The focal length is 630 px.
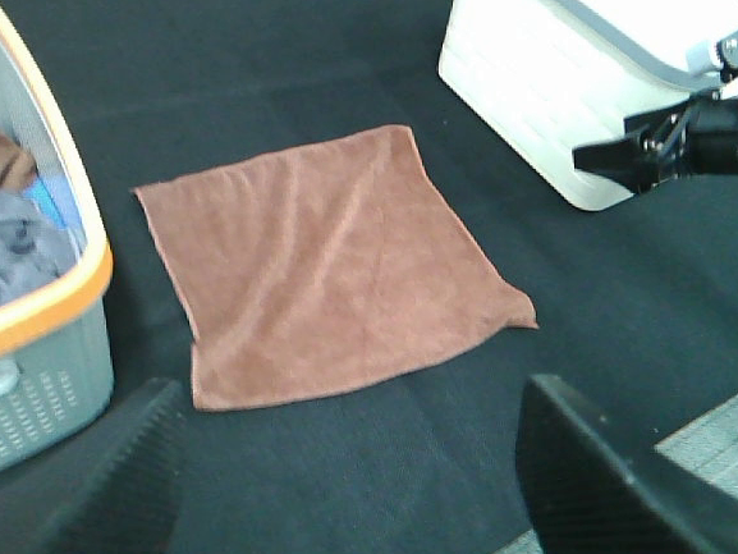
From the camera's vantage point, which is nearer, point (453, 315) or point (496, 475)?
point (496, 475)

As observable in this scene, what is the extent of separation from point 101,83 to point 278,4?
31.0 cm

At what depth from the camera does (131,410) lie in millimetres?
101

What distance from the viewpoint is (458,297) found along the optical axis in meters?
0.651

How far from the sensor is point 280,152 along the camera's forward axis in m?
0.726

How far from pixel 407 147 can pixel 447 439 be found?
1.222 feet

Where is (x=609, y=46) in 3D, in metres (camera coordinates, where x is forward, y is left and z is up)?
(0.649, -0.245, 0.235)

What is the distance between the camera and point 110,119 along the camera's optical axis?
706 mm

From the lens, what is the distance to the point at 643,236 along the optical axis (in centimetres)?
76.6

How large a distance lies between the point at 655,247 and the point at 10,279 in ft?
2.203

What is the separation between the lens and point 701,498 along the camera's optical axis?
0.261 ft

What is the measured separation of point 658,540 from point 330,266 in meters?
0.570

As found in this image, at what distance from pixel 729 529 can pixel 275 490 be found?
1.516 ft

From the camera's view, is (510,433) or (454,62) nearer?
(510,433)

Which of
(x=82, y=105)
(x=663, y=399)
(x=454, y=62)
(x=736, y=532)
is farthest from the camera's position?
(x=454, y=62)

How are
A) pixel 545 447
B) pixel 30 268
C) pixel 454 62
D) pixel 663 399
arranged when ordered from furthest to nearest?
1. pixel 454 62
2. pixel 663 399
3. pixel 30 268
4. pixel 545 447

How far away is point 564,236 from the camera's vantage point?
0.740 meters

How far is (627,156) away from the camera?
488 millimetres

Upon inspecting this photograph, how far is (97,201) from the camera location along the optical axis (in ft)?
2.078

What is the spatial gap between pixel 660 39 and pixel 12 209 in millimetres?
798

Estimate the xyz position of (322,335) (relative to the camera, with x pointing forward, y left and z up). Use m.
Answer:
(0.588, 0.043, -0.055)

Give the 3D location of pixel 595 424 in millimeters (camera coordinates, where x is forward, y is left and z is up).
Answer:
(99, -35, -22)
